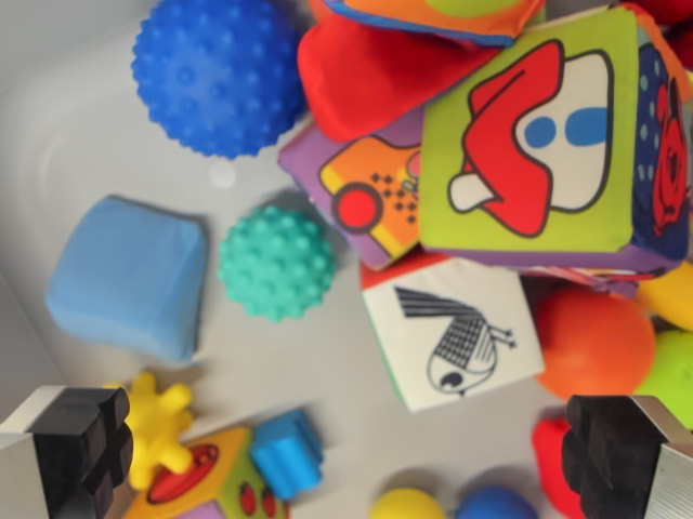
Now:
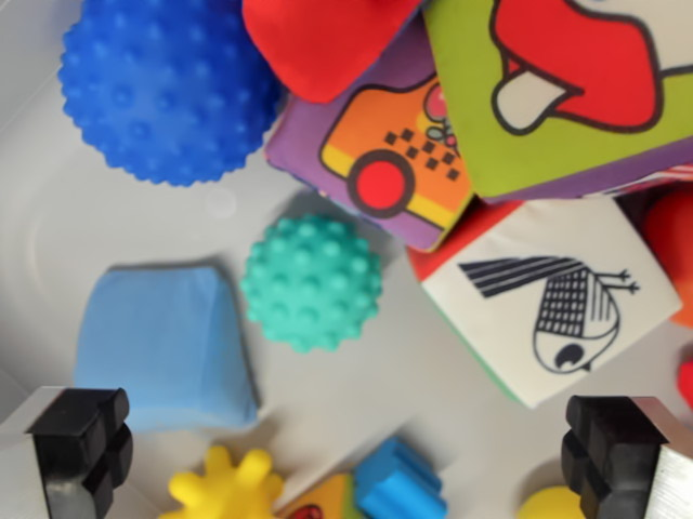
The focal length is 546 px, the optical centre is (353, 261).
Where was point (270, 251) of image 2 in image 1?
[253, 228]
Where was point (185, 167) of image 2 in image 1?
[212, 141]
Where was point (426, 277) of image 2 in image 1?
[367, 288]
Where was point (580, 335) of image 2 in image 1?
[464, 367]
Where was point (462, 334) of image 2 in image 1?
[380, 339]
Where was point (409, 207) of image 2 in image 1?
[372, 232]
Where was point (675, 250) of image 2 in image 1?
[553, 328]
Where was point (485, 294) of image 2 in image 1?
[406, 315]
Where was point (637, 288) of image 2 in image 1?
[515, 345]
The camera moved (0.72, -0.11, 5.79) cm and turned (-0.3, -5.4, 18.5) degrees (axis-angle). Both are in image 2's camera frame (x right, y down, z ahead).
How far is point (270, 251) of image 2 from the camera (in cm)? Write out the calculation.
Match in image 1: (253, 228)
Lens distortion: small
Corrected for the turn = (253, 228) rotated by (0.3, 5.4, -18.5) degrees = (299, 250)
Parallax in x = 299 - 270 = 29 px
Pixels from centre = 299 - 353 = -54 px
Depth = (focal length * move right - pixels from centre * move ahead) / parallax = (546 * 0.72 - (-54) * 5.79) / 29 = (393.12 - (-312.66)) / 29 = 705.78 / 29 = 24.3 cm
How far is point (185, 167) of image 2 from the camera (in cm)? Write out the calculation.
Match in image 1: (212, 141)
Lens distortion: small
Corrected for the turn = (212, 141) rotated by (0.3, 5.4, -18.5) degrees = (234, 183)
Parallax in x = 234 - 185 = 49 px
Pixels from centre = 234 - 353 = -119 px
Depth = (focal length * move right - pixels from centre * move ahead) / parallax = (546 * 0.72 - (-119) * 5.79) / 49 = (393.12 - (-689.01)) / 49 = 1082.13 / 49 = 22.1 cm
